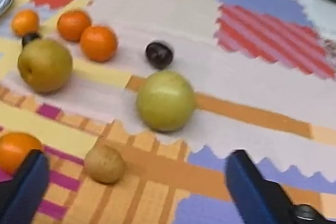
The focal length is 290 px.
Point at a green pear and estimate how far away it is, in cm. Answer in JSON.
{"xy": [165, 100], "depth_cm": 21.8}
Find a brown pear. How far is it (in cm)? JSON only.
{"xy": [44, 64], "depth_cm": 23.0}
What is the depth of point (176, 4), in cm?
45.0
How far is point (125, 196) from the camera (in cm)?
18.5
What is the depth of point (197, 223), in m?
0.172
